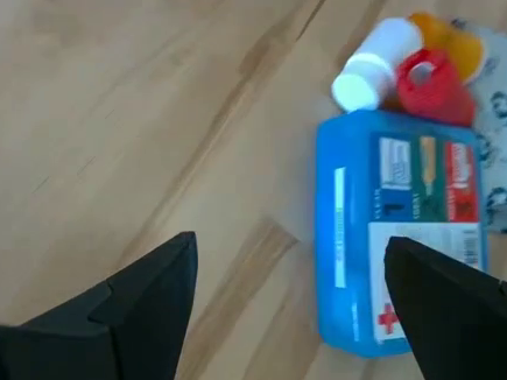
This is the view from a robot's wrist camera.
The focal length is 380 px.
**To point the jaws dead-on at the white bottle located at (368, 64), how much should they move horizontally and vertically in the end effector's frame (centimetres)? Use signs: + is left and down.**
(-6.4, -4.4)

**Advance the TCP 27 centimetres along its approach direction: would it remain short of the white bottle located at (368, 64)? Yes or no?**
No.

